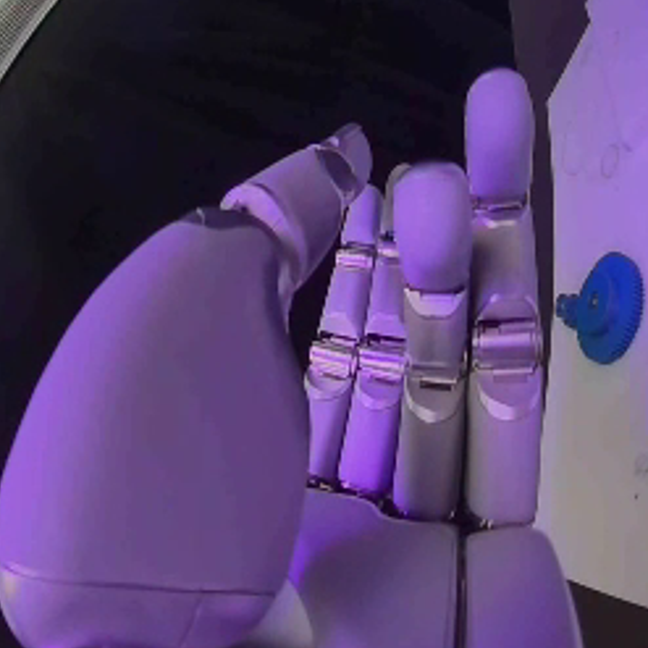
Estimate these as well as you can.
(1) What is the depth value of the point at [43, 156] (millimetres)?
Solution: I'd estimate 731 millimetres.
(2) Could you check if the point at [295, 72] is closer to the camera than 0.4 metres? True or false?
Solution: False.
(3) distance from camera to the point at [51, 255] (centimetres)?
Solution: 67.3 centimetres from the camera.
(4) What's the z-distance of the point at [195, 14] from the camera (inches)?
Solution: 32.0 inches.
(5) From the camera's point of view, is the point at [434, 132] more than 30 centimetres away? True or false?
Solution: True.
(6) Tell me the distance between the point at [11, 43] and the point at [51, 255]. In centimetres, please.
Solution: That's roughly 89.8 centimetres.
